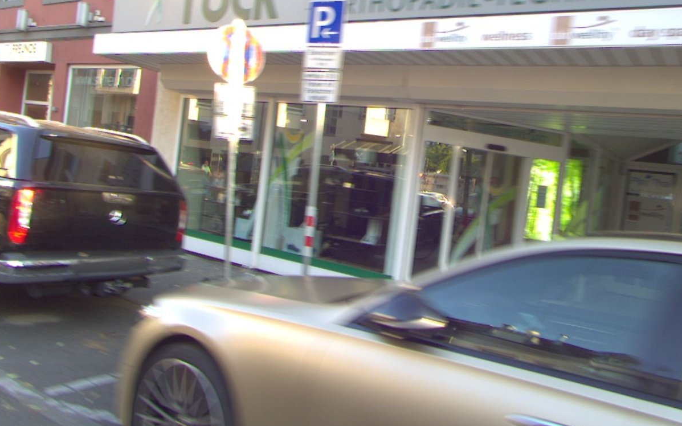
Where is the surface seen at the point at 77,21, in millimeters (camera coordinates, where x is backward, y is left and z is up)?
(-11318, 5110, 3607)

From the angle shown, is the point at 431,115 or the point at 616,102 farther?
the point at 431,115

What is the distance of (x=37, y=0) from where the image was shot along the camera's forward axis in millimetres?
12713

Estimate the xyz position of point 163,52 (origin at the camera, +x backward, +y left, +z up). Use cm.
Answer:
(-800, 245, 216)

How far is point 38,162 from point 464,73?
13.9 ft

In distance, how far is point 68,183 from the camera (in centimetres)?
481

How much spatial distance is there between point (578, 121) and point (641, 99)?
103 centimetres

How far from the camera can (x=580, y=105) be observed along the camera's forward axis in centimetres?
551

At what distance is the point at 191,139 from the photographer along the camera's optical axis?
991cm

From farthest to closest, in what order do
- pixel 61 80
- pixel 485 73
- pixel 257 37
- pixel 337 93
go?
pixel 61 80 → pixel 257 37 → pixel 485 73 → pixel 337 93

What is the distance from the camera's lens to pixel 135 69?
1056cm

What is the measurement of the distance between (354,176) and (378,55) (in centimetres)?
854

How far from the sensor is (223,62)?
19.6 feet

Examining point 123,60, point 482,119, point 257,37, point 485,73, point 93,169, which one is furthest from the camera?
point 123,60

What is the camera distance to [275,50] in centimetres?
672

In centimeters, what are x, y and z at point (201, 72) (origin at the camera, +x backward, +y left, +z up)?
(-875, 211, 207)

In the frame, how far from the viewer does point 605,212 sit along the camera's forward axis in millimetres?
10583

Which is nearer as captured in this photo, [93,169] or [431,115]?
[93,169]

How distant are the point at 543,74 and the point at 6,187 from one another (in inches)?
195

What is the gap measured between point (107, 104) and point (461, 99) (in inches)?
623

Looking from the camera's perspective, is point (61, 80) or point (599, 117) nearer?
point (599, 117)

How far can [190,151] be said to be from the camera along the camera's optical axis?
9917 millimetres

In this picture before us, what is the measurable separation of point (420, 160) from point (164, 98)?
519cm
